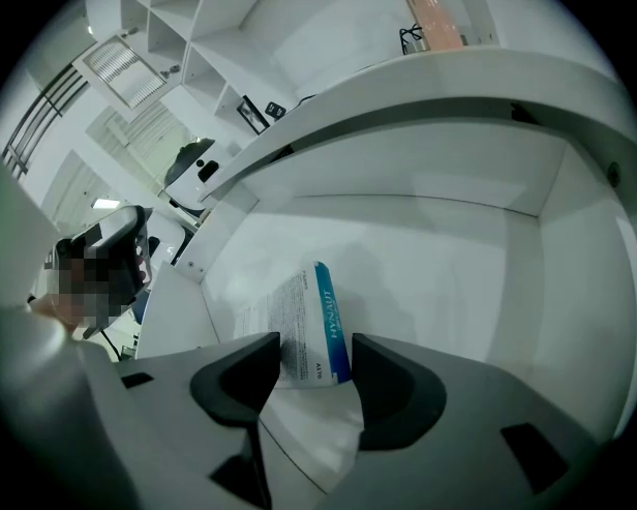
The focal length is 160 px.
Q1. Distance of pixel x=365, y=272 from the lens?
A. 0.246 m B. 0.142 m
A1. B.

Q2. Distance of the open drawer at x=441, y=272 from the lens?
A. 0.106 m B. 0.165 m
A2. A.

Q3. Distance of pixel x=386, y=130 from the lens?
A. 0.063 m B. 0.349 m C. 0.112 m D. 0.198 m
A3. C.

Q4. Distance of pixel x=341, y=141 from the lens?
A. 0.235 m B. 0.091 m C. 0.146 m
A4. C.

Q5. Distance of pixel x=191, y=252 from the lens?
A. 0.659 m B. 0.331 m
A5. B.

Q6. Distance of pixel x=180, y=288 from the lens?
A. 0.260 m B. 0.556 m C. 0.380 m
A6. A.

